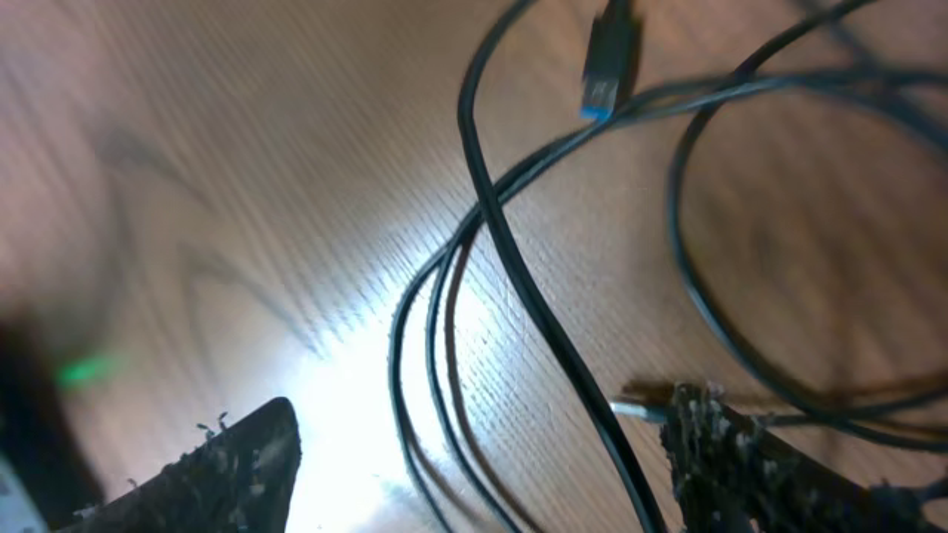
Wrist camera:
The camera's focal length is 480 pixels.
Query: Say whether the small plug @ <611, 68> is less than 9.6 centimetres from the pincer tips.
Result: no
